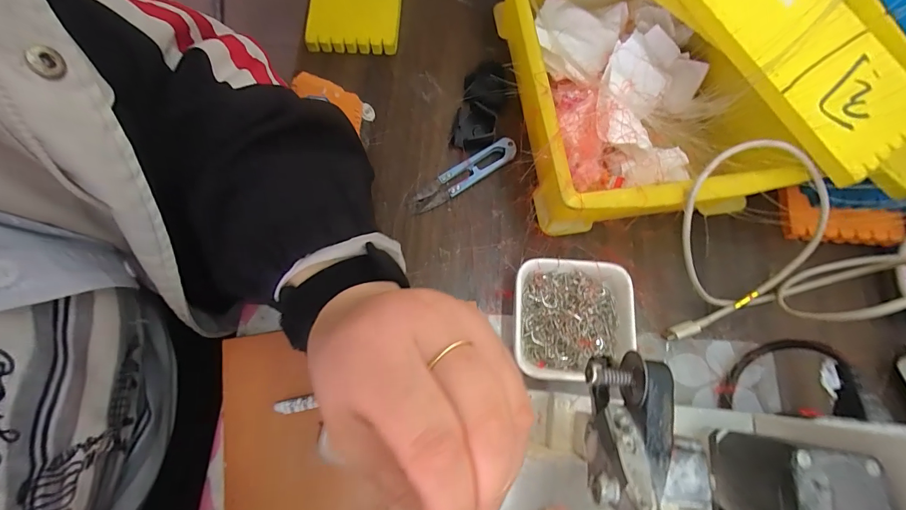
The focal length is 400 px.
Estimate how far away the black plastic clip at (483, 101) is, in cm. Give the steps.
Endpoints: (493, 60), (468, 153)
Actual size ≈ 8.3 cm
Size in pixels = √((493 − 468)² + (153 − 60)²) = 96 px
Distance from the camera = focal length × actual size ÷ size in pixels = 400 × 8.3 ÷ 96 = 34.6 cm
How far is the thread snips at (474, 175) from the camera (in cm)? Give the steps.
Endpoints: (412, 207), (515, 143)
Actual size ≈ 10.0 cm
Size in pixels = √((515 − 412)² + (207 − 143)²) = 121 px
Distance from the camera = focal length × actual size ÷ size in pixels = 400 × 10.0 ÷ 121 = 33.1 cm
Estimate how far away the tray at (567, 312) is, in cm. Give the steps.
Endpoints: (573, 259), (573, 382)
Actual size ≈ 8.9 cm
Size in pixels = 382 − 259 = 123 px
Distance from the camera = focal length × actual size ÷ size in pixels = 400 × 8.9 ÷ 123 = 28.9 cm
